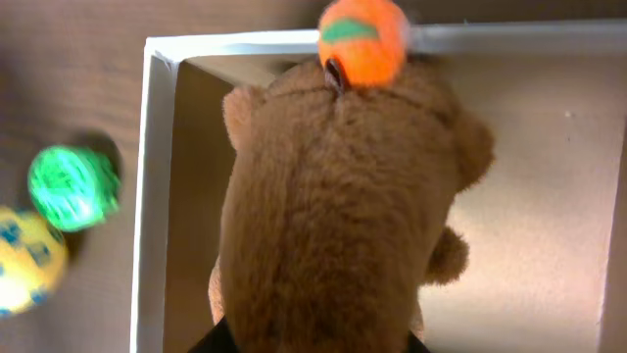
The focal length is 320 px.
est. distance the spot at (608, 195) to the brown plush toy at (337, 212) = 7 inches
est. distance the spot at (76, 52) to the spot at (122, 169) = 4 inches
measured distance the spot at (99, 198) to the spot at (546, 165) = 10 inches
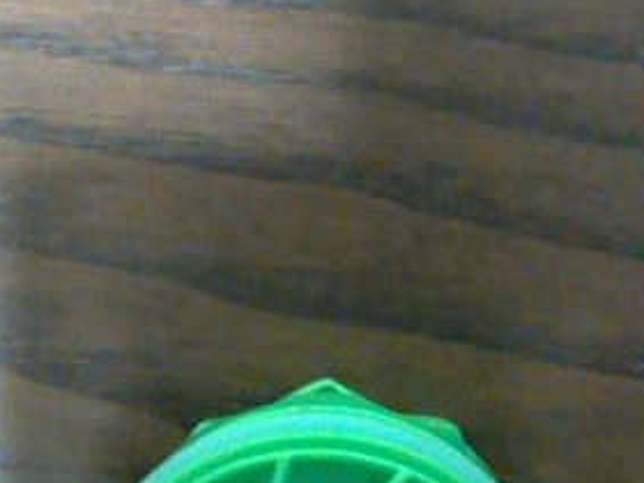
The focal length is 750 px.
est. distance the spot at (60, 362) to the spot at (451, 180) = 2 inches
est. distance the spot at (426, 293) to the spot at (104, 24) = 2 inches
